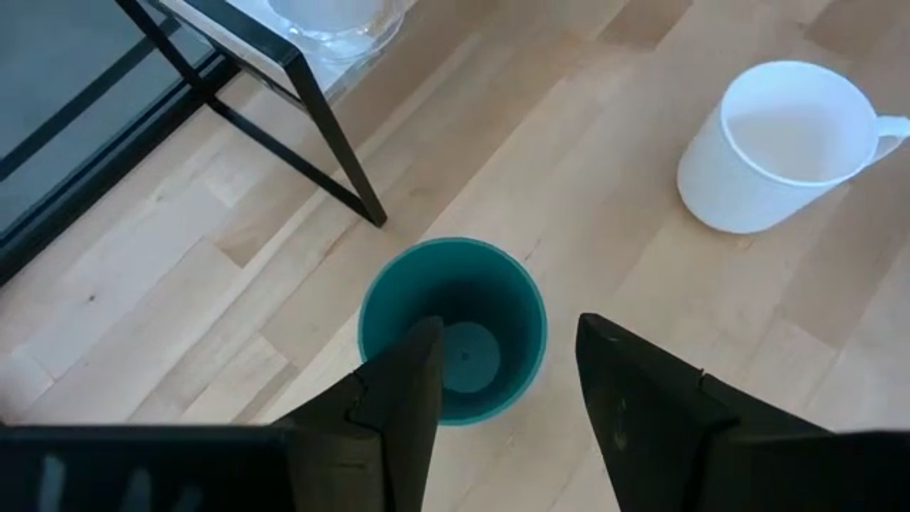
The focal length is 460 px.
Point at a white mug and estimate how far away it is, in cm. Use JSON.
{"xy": [794, 132], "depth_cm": 30.5}
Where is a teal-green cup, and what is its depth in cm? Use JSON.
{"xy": [452, 279], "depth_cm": 25.9}
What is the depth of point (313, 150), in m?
0.387
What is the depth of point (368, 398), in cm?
6.8
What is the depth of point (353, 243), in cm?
35.7
